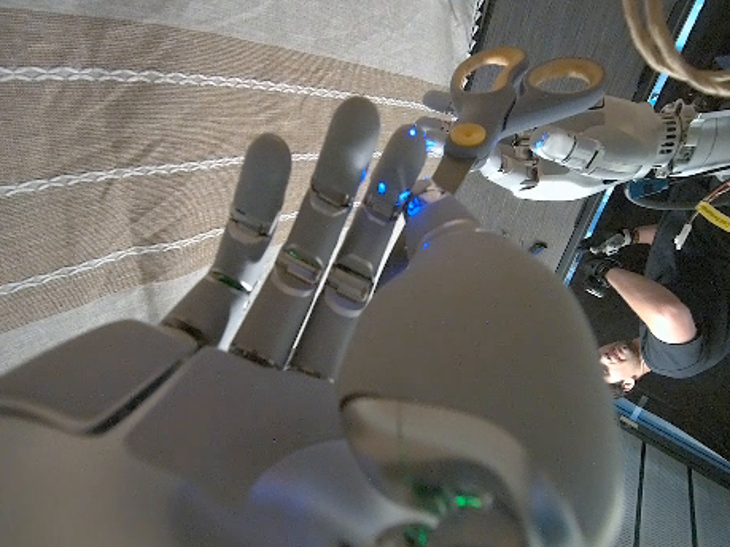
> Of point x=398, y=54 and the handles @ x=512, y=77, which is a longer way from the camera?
point x=398, y=54
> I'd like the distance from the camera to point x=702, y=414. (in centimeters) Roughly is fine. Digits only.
172
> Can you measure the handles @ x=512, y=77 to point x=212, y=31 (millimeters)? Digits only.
452
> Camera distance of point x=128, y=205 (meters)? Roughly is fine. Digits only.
0.49
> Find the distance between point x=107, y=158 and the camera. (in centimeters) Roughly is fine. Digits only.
46
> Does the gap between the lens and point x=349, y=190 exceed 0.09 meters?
Yes.
